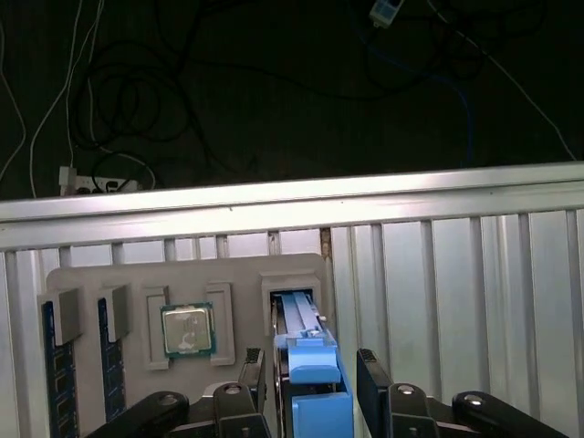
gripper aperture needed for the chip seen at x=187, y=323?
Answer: 3.5 centimeters or so.
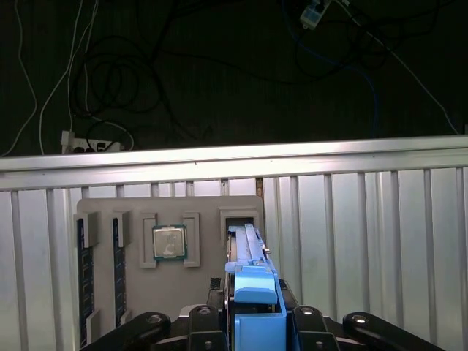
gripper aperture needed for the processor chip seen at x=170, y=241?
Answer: 3.4 centimeters or so.
